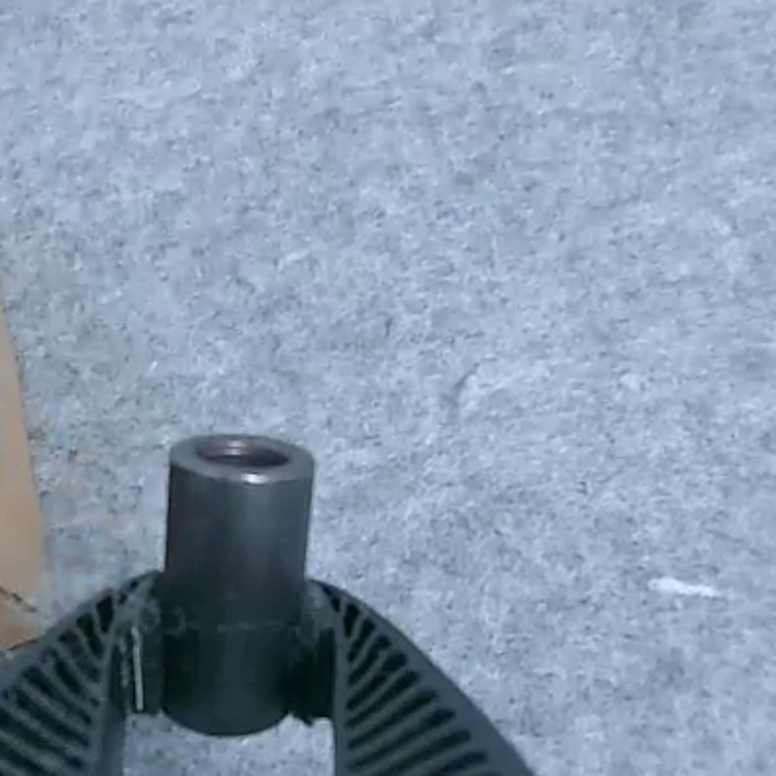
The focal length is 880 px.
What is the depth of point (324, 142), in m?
0.27
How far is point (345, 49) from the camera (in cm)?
28.3
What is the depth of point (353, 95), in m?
0.27
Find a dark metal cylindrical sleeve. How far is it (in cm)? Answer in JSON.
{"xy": [242, 490], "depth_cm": 11.2}
